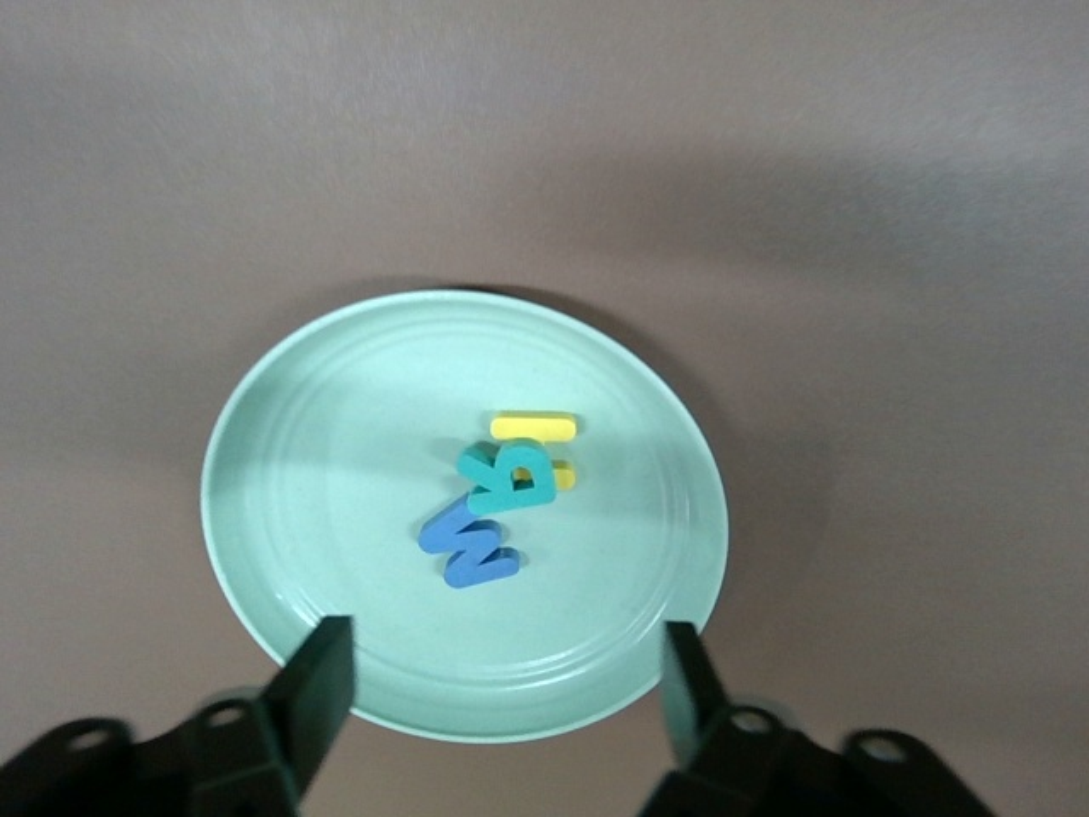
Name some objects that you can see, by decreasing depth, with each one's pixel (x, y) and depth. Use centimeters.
- blue letter: [477, 557], 27.1 cm
- mint green plate: [324, 467], 26.1 cm

